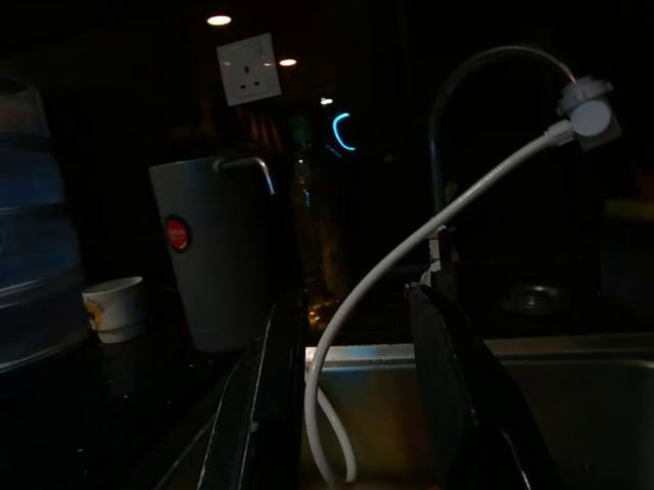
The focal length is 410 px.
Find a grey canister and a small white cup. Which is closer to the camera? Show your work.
Grey canister: pixel (212, 199), depth ≈ 48.3 cm
Small white cup: pixel (112, 301), depth ≈ 60.0 cm
Depths: 48.3 < 60.0
Closer: grey canister
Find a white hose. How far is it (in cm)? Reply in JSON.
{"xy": [559, 133], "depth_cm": 36.1}
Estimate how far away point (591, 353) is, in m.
0.436
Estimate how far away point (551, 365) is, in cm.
44.0
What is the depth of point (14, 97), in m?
0.611
